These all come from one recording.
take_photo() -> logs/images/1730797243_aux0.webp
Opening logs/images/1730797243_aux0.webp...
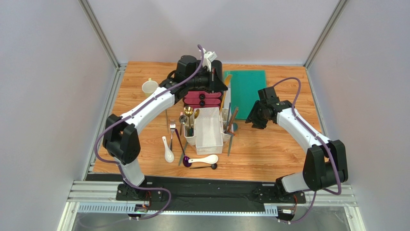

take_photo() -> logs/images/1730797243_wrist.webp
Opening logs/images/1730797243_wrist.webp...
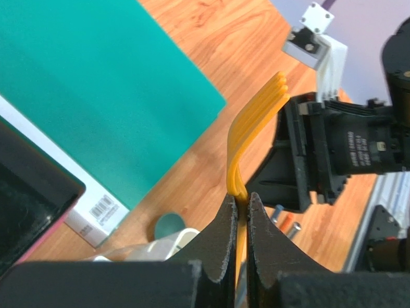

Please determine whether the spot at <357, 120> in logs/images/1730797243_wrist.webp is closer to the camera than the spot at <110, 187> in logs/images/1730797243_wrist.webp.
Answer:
yes
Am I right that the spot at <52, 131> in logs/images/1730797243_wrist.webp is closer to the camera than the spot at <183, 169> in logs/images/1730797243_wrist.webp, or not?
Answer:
yes
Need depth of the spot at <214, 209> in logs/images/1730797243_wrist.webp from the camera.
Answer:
43.8 centimeters
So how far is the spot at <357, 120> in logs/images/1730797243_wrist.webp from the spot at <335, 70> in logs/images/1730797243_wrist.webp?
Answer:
5.4 centimeters
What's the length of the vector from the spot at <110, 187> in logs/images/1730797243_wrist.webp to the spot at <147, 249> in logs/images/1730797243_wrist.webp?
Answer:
10.5 centimeters
